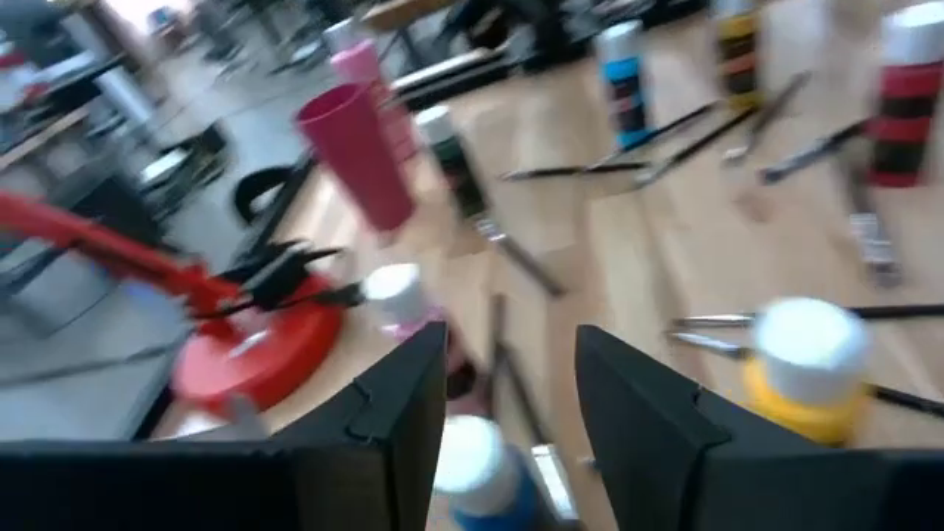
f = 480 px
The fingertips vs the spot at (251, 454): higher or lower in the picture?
The fingertips are higher in the picture.
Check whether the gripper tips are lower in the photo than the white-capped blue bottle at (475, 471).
No.
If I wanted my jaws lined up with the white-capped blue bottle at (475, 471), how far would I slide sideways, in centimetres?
The arm's lateral step to align the jaws with the white-capped blue bottle at (475, 471) is 1.0 centimetres to the left.
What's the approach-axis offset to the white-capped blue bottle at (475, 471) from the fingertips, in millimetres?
The white-capped blue bottle at (475, 471) lies ahead of the gripper tips, along the gripper axis, by 26 millimetres.
